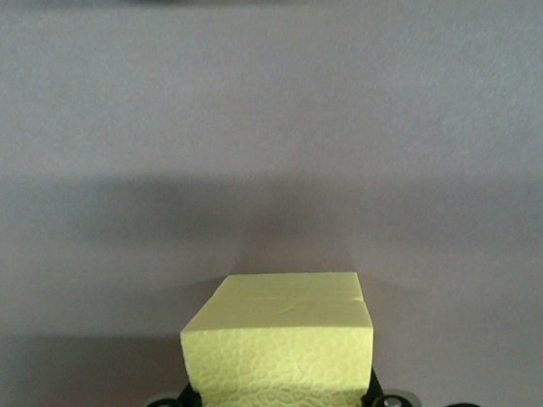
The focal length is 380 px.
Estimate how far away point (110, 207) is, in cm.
17.1
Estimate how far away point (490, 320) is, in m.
0.177
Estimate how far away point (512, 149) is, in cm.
15.9
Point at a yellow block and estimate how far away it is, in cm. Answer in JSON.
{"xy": [278, 344], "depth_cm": 11.8}
